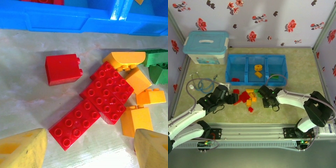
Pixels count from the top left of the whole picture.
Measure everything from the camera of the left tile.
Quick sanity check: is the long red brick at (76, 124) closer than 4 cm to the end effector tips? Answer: No.
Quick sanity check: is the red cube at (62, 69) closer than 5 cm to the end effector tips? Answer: No.
